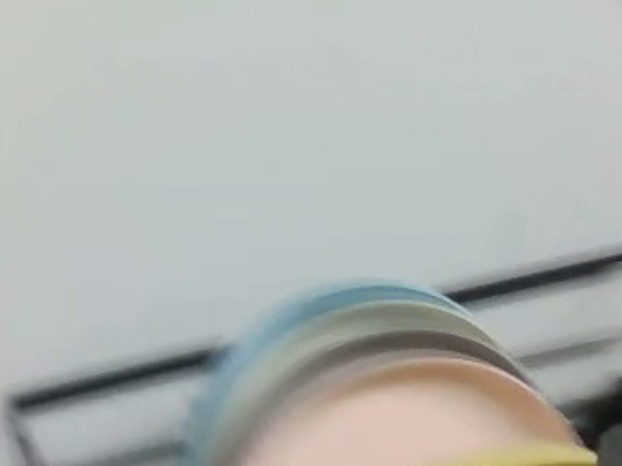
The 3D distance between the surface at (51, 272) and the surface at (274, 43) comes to 16 cm.
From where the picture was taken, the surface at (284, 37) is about 60 cm away.
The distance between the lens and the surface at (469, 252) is 68 cm.
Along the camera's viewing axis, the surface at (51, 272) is 60 cm out.
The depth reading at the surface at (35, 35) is 56 cm.
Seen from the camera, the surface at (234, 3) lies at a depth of 59 cm.
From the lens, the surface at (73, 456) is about 63 cm away.
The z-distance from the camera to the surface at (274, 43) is 60 cm.
